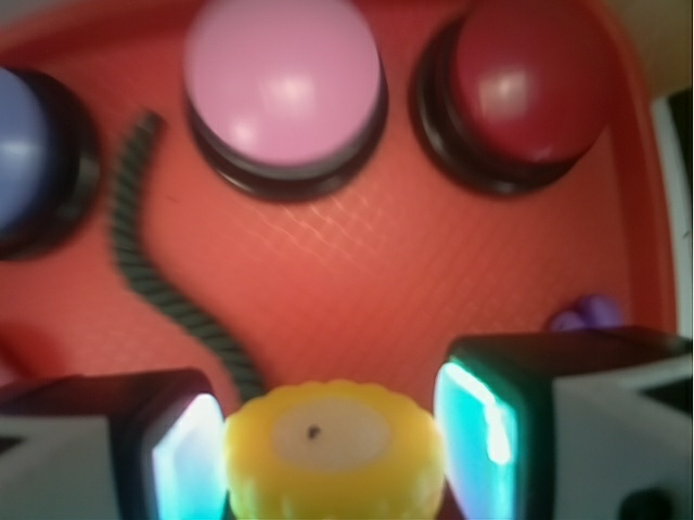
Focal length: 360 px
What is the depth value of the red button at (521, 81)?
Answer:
Measured from the camera, the red button at (521, 81) is 12.0 centimeters away.
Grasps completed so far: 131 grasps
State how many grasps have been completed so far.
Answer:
131 grasps
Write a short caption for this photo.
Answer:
Gripper above a red tray of colorful objects
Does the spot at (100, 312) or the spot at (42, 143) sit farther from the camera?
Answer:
Comparing the spot at (100, 312) with the spot at (42, 143), the object at greater depth is the spot at (100, 312).
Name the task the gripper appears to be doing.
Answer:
Grasping a yellow object
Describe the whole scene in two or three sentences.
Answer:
A gripper's two jaws are on either side of a yellow object with a pale top, over a red tray. Blue, pink and red domes with black bases sit along the far part of the tray, and a dark green twisted cord lies on the left. A small purple object is partly visible near the right jaw.
